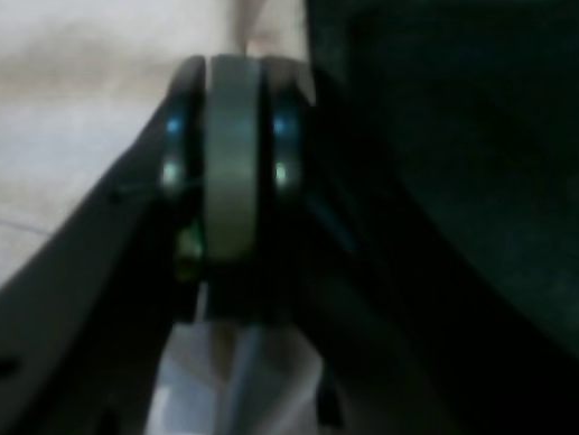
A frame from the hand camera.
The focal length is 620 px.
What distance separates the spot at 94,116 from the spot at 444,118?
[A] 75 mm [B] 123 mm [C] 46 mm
A
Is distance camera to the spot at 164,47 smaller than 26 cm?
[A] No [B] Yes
B
